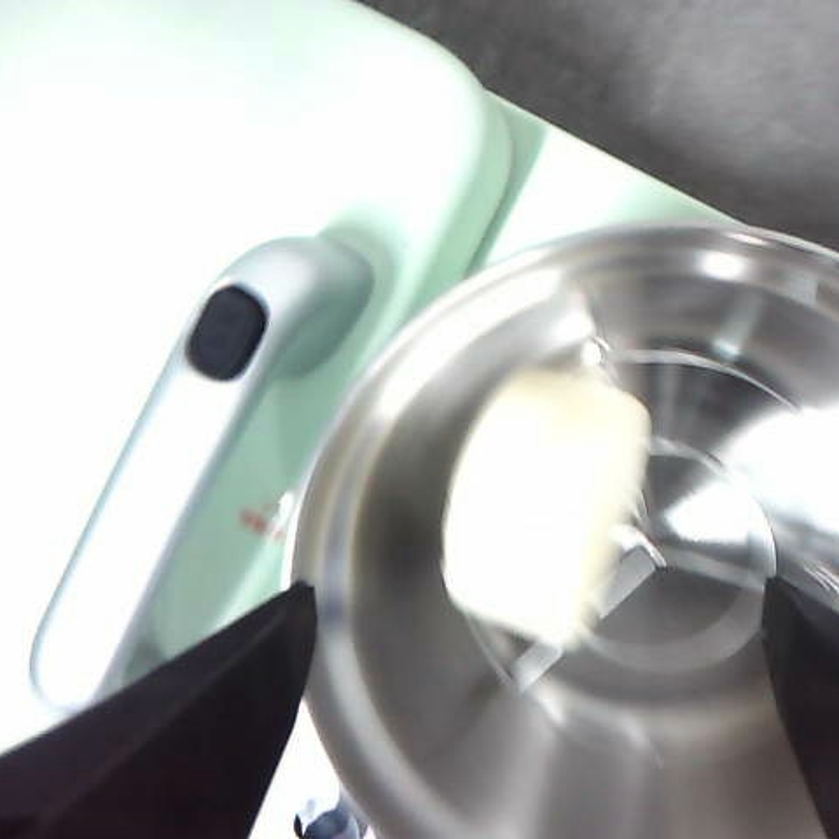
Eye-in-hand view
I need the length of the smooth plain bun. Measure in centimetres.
Approximately 6.6 cm.
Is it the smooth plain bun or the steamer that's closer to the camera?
The smooth plain bun.
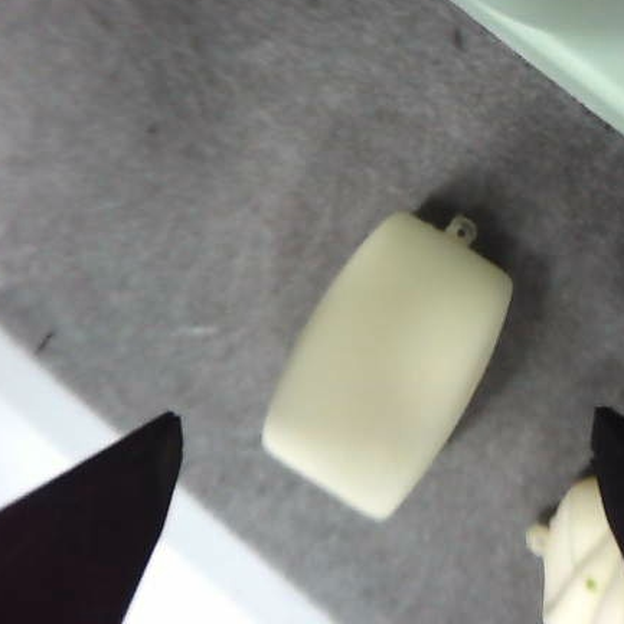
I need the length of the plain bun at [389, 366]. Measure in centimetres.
Approximately 6.8 cm.
